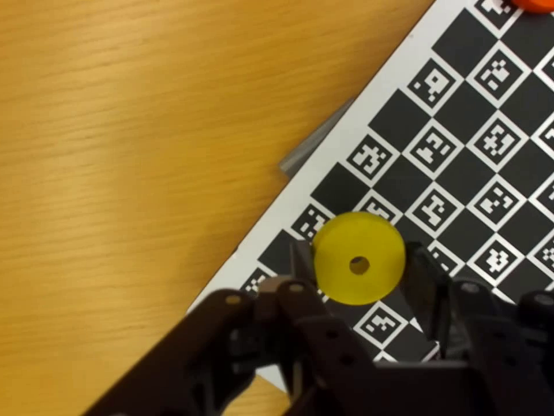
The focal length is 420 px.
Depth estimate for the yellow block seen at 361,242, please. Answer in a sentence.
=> In this image, the depth of the yellow block seen at 361,242 is roughly 15.9 centimetres.
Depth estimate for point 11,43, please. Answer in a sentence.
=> In this image, the depth of point 11,43 is roughly 20.8 centimetres.
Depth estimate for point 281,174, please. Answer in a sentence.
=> In this image, the depth of point 281,174 is roughly 21.3 centimetres.
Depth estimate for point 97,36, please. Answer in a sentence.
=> In this image, the depth of point 97,36 is roughly 20.5 centimetres.
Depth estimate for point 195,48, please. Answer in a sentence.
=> In this image, the depth of point 195,48 is roughly 20.3 centimetres.
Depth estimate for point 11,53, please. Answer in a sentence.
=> In this image, the depth of point 11,53 is roughly 20.9 centimetres.
